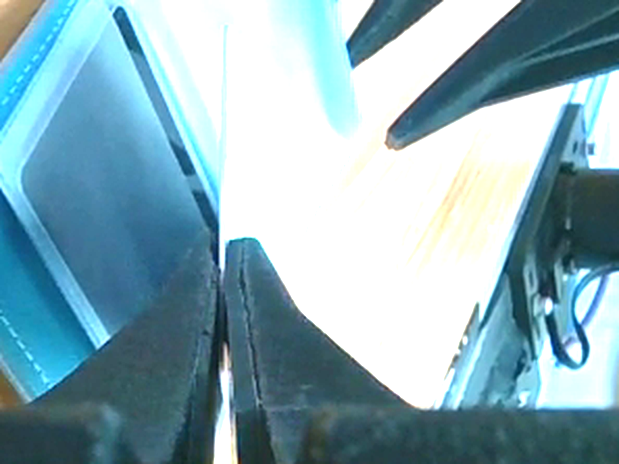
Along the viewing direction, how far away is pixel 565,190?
54.7 cm

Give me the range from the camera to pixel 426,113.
24.5 cm

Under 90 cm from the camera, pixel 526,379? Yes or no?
yes

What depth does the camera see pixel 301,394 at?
8.4 cm

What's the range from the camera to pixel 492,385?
46.9 cm

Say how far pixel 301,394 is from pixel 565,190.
48.9 cm

